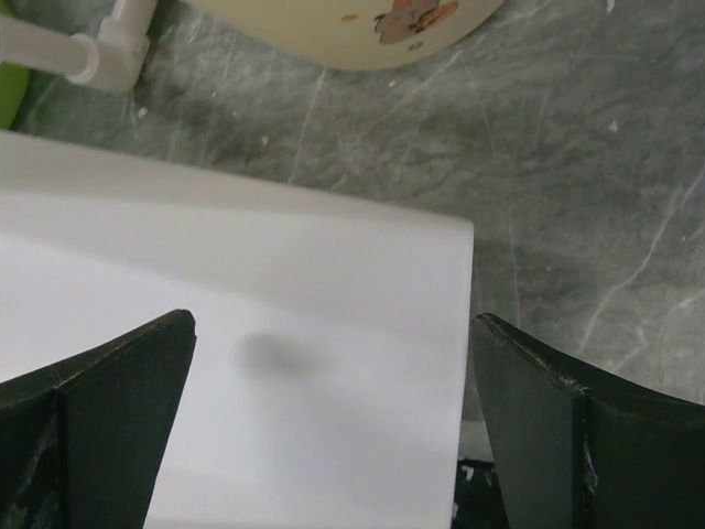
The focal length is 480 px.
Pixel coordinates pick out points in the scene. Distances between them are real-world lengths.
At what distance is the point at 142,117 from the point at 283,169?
0.131 meters

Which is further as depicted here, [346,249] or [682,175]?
[682,175]

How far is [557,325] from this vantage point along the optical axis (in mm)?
294

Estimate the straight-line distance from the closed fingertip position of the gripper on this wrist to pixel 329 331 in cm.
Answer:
2.2

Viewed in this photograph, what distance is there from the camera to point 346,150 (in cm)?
32.4

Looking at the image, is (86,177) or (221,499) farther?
(86,177)

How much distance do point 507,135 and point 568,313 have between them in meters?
0.115

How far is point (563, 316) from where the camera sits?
0.959ft

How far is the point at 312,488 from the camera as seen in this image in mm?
173

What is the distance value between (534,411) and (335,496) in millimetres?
102

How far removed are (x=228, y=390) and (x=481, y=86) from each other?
23.1cm

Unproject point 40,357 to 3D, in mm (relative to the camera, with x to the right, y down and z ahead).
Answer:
(-119, 35, 180)

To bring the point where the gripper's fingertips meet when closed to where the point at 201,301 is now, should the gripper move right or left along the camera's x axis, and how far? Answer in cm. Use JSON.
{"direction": "left", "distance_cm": 5.0}

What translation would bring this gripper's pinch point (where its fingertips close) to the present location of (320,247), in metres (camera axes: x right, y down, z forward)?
(-0.006, -0.025, 0.040)

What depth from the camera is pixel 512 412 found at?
0.363 ft

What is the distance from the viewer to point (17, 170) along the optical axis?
22.4cm

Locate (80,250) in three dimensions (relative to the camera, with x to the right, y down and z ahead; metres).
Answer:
(-0.108, -0.005, 0.188)

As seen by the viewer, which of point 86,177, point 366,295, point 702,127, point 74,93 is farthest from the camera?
point 74,93

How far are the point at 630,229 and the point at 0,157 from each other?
0.342 metres

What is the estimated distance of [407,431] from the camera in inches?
6.58

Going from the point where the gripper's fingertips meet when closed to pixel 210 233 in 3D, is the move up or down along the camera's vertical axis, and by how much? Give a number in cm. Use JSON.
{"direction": "up", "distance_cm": 3.1}

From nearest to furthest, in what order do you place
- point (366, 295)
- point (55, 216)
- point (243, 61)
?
1. point (366, 295)
2. point (55, 216)
3. point (243, 61)

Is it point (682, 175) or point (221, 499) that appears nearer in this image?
point (221, 499)

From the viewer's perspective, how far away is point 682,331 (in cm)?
27.3

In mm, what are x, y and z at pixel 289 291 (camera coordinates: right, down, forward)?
(-23, 10, 177)

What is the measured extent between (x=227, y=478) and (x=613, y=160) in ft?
0.851

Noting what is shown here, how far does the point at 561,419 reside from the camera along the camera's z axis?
0.282ft
